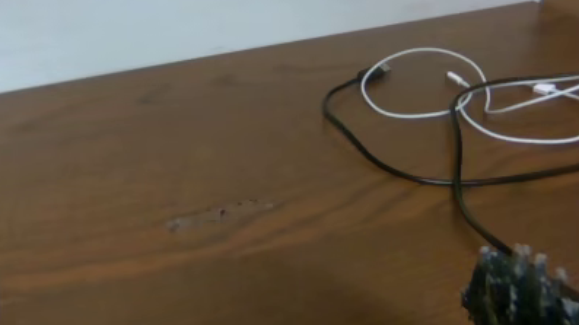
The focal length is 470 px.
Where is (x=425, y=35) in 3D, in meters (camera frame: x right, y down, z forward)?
(0.165, -0.158, 0.605)

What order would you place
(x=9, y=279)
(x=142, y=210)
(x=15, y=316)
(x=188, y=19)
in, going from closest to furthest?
1. (x=15, y=316)
2. (x=9, y=279)
3. (x=142, y=210)
4. (x=188, y=19)

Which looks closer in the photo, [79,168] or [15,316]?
[15,316]

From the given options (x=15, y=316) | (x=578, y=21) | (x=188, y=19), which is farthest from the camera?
(x=578, y=21)

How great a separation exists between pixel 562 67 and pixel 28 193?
1.737ft

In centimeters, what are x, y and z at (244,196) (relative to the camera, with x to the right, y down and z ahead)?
(-3.6, 2.6, 37.0)

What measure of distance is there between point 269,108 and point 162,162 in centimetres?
12.6

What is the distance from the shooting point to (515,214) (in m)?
0.347

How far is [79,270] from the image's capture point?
0.311m

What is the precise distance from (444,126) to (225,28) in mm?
297

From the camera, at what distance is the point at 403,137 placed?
0.425m

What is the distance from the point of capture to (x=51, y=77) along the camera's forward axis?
55.6cm

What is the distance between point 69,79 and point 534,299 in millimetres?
590

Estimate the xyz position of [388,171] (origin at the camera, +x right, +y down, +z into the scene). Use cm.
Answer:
(7.6, 0.6, 38.8)

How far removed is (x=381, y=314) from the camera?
284 mm

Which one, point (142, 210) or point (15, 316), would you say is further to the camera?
point (142, 210)

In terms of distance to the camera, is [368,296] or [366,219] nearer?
[368,296]

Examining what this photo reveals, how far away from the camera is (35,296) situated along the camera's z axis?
0.295m

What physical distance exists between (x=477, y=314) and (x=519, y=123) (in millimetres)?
384

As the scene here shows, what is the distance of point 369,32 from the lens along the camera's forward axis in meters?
0.621

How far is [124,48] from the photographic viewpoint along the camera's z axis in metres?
0.563

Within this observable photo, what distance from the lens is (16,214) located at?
35.7cm

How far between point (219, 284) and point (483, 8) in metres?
0.566
